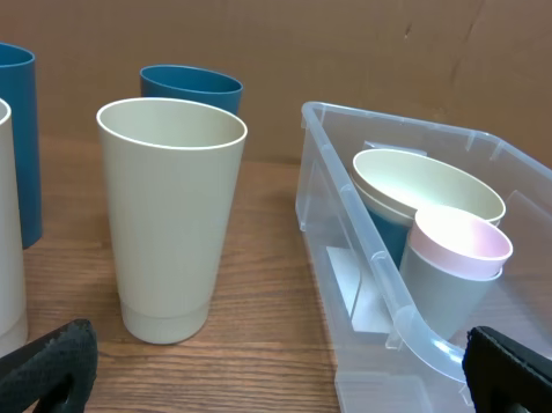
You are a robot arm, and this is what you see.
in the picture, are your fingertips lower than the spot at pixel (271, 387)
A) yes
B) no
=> B
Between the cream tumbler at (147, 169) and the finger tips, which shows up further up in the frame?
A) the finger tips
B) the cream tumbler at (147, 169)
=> B
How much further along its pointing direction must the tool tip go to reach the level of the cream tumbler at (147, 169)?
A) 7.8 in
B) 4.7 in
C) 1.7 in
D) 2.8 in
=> B
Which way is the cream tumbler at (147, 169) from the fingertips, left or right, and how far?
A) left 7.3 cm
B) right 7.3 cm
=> A
